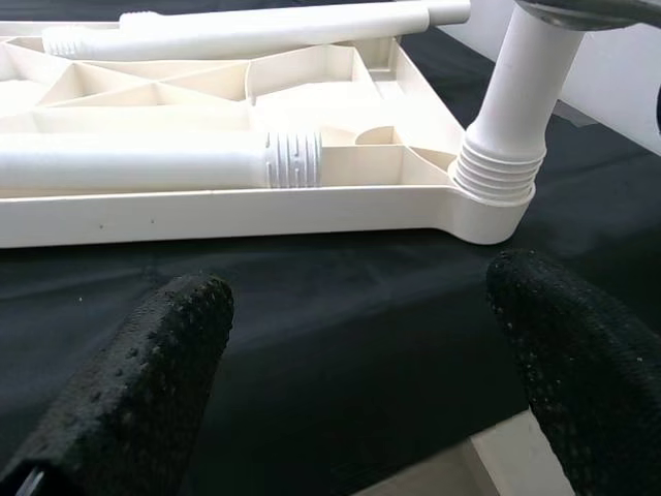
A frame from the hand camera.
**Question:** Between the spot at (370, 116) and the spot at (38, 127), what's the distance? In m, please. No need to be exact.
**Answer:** Approximately 0.25 m.

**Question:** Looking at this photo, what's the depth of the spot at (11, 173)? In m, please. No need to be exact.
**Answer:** Looks like 0.22 m.

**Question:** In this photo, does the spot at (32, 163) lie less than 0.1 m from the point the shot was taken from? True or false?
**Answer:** false

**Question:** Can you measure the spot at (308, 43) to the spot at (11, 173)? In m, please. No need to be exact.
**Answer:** Approximately 0.29 m.

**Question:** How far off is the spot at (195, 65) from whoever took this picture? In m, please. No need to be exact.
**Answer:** About 0.37 m.

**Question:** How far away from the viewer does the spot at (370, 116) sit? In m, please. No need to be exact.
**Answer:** 0.34 m.

